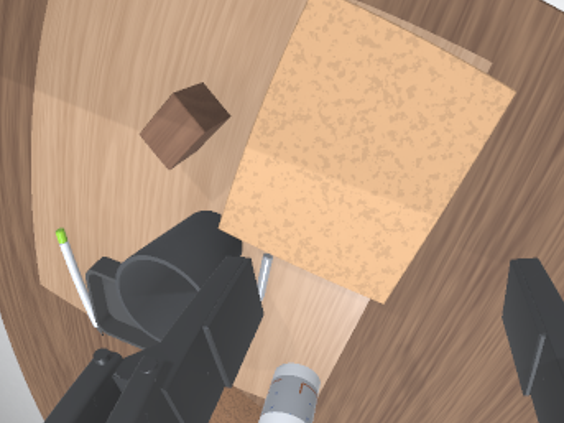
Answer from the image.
the cup at (x=160, y=285) range from camera ... 29.2 centimetres
farther from viewpoint the box at (x=359, y=147) vs the pen at (x=76, y=274) ... the pen
camera-to-bottle at (x=286, y=417) distance ... 30.6 centimetres
the block at (x=184, y=124) distance from lens ... 23.7 centimetres
estimated 3D distance, the block at (x=184, y=124) to the box at (x=359, y=147) ... 10.5 centimetres
farther from viewpoint the spot at pixel (x=471, y=2) vs the spot at pixel (x=535, y=246) ... the spot at pixel (x=535, y=246)
the spot at pixel (x=467, y=377) distance from viewpoint ... 31.9 centimetres
the spot at pixel (x=367, y=88) camera range ... 19.6 centimetres
